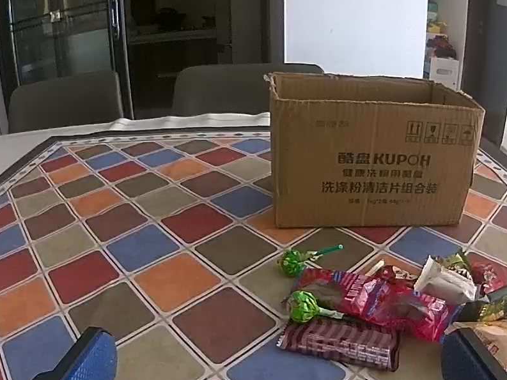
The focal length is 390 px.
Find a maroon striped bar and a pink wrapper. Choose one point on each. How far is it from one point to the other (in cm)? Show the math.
Maroon striped bar: at (338, 342), depth ≈ 29.2 cm
Pink wrapper: at (380, 299), depth ≈ 31.6 cm
Gap across the image ≈ 4.8 cm
Depth gap = 31.6 - 29.2 = 2.4 cm
Total distance = √(gap across the image² + depth gap²) = √(4.8² + 2.4²) = 5.4 cm
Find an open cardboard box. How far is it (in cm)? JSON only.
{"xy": [373, 162], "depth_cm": 40.4}
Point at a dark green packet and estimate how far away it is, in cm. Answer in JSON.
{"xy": [501, 303], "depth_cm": 27.6}
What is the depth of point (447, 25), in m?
3.43
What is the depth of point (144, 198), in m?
0.52
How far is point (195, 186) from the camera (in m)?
0.55
